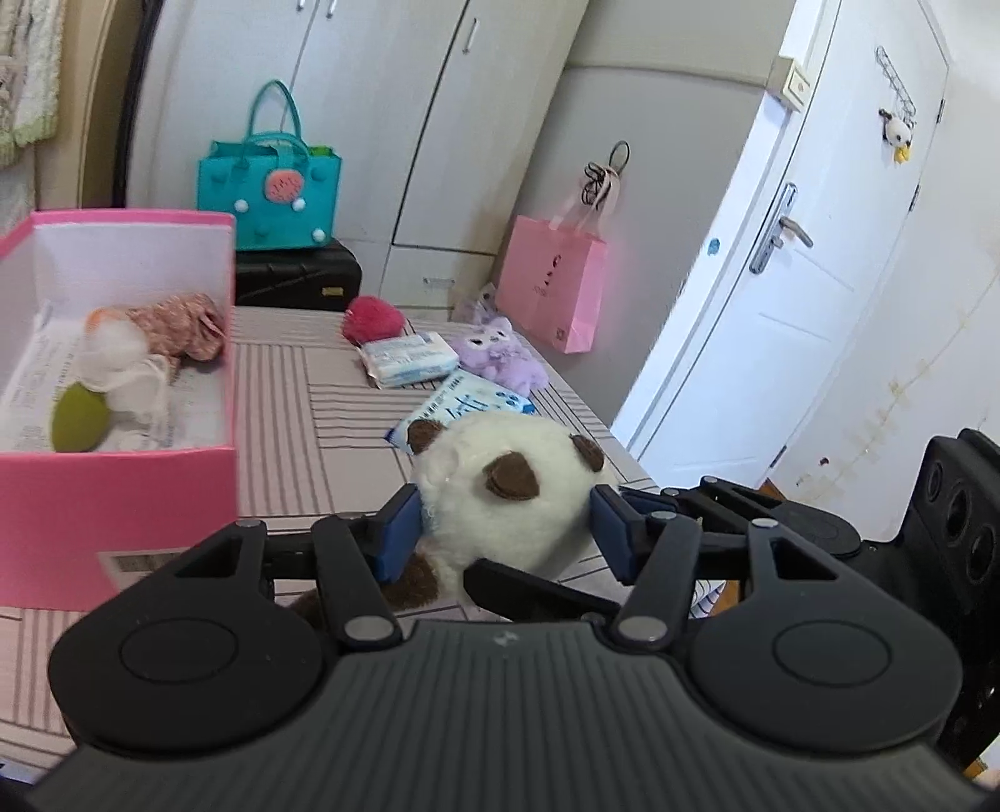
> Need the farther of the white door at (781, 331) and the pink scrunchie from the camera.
white door
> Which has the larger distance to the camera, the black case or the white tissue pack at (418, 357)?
black case
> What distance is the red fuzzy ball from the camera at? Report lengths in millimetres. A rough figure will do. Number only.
430
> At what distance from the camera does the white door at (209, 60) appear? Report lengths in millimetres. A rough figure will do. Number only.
648
